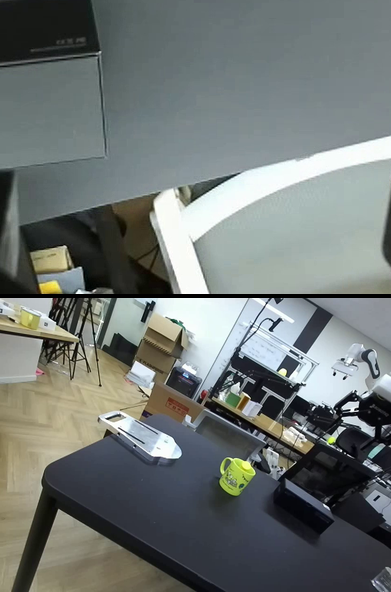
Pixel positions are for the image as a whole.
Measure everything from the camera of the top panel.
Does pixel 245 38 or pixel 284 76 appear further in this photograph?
pixel 284 76

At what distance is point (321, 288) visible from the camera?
1.071 m

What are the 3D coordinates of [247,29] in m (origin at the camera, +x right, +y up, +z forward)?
(0.040, 0.094, 0.563)

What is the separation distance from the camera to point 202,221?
3.837 feet

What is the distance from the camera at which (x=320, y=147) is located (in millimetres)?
687

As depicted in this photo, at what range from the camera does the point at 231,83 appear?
0.601m

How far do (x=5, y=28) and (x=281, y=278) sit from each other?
0.737 metres

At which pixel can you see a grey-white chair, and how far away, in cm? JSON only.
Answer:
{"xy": [299, 248], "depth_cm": 112.7}

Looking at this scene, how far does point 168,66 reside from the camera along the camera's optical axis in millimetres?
572

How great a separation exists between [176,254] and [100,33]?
652mm

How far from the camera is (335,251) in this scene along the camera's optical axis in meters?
1.109

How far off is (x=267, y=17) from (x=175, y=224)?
656 millimetres

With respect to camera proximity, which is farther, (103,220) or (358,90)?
(103,220)

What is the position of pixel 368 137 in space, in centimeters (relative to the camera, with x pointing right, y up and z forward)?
(16.0, 0.9, 68.8)

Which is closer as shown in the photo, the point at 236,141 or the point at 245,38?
the point at 245,38

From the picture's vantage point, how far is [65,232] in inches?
47.84

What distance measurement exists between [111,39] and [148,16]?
3.5 cm

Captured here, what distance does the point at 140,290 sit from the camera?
130.4cm
